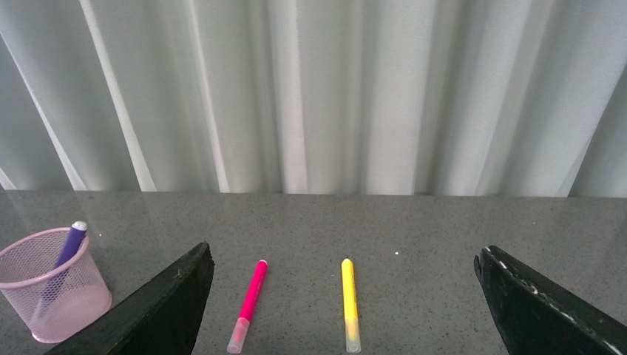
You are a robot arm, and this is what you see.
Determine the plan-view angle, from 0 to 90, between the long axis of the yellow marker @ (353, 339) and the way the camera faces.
about 3°
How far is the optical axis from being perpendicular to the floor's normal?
about 28°
